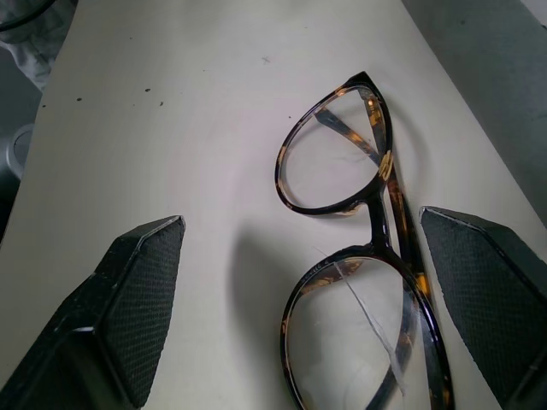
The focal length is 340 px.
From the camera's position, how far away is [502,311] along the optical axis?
0.214ft

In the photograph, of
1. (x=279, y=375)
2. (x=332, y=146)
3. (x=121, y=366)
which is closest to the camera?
(x=121, y=366)

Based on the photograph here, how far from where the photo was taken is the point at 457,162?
11.9 cm

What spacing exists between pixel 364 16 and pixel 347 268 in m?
0.129

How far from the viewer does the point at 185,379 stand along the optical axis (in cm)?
10.1

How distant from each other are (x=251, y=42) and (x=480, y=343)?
6.22 inches

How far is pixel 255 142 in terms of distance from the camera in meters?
0.139

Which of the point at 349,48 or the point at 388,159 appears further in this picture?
the point at 349,48

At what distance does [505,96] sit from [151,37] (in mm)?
171

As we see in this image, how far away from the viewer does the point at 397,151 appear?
0.126m

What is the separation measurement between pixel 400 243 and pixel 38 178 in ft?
0.502

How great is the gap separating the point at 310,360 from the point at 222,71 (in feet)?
0.434

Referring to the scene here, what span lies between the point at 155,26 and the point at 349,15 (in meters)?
0.108

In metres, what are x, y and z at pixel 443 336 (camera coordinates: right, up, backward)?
(0.051, -0.038, -0.095)

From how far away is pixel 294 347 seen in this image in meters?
0.100

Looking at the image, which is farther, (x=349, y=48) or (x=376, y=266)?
(x=349, y=48)

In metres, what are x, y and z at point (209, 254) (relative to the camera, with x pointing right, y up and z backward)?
(-0.020, -0.018, -0.119)

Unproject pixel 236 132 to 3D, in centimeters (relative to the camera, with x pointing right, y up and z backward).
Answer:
(-1.3, 3.0, -14.3)

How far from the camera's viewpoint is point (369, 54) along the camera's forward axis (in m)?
0.151

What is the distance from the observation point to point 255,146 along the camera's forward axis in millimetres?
138

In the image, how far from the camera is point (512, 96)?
10.4cm

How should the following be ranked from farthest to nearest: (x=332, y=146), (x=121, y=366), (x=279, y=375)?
(x=332, y=146) > (x=279, y=375) > (x=121, y=366)

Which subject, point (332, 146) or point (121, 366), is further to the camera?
point (332, 146)
